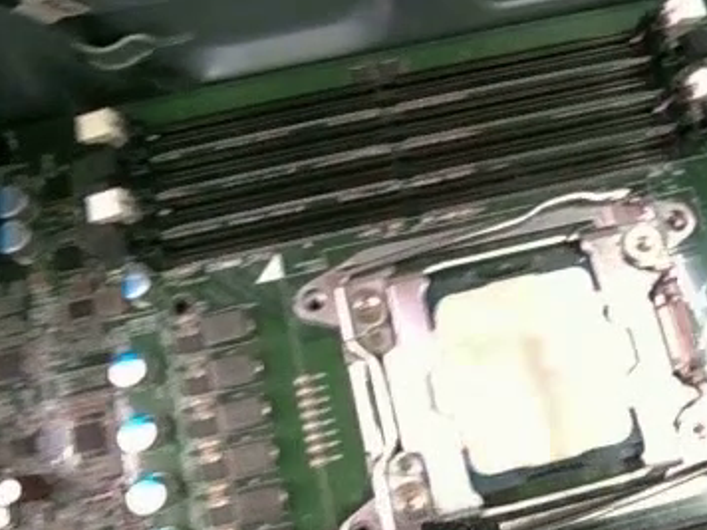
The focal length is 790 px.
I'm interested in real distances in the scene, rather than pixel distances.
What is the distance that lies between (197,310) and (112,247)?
0.03 meters

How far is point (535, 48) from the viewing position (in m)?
0.20

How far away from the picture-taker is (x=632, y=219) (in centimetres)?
19.2

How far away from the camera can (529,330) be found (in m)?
0.18

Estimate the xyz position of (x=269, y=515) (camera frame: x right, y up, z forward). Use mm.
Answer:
(-19, -56, 181)

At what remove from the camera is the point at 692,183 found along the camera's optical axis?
0.649 ft

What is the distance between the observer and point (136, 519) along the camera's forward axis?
0.19m

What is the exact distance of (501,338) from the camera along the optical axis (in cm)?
18.4

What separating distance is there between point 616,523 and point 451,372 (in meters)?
0.05

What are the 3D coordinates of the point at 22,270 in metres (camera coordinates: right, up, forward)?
(-0.081, -0.001, 0.201)

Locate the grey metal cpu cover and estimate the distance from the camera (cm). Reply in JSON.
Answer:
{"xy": [380, 368], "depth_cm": 18.7}

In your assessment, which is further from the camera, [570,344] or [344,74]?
[344,74]

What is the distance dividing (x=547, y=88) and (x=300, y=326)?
0.09 m

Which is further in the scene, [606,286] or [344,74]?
[344,74]

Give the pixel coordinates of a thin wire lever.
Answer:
[590,197]

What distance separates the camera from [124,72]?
0.653 ft

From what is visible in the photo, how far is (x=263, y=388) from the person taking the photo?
0.629ft
